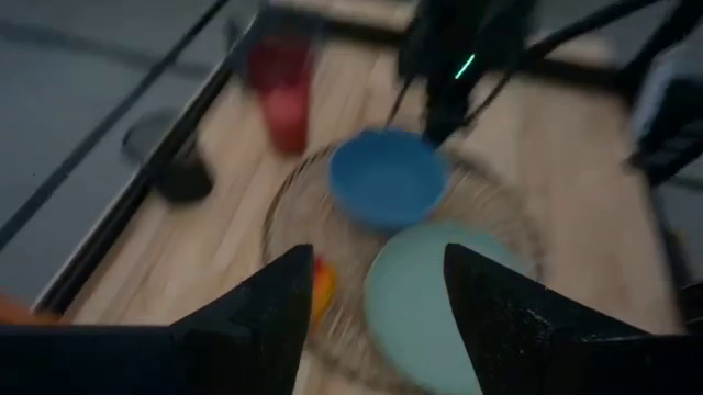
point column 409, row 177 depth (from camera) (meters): 0.51
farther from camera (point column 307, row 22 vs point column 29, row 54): point column 29, row 54
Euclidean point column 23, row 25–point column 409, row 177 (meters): 2.92
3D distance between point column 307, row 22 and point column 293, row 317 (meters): 0.73
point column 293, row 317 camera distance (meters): 0.08
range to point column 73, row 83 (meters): 1.92
